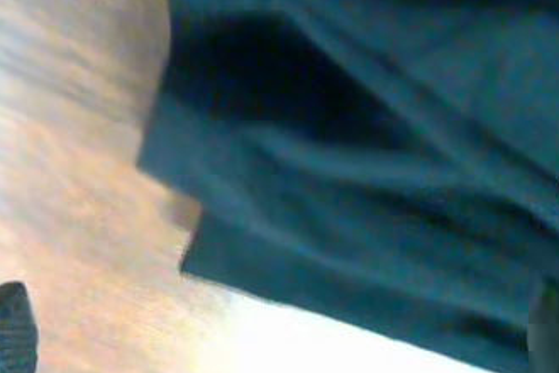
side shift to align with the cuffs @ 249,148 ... Left 10 mm.
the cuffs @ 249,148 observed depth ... 162 mm.
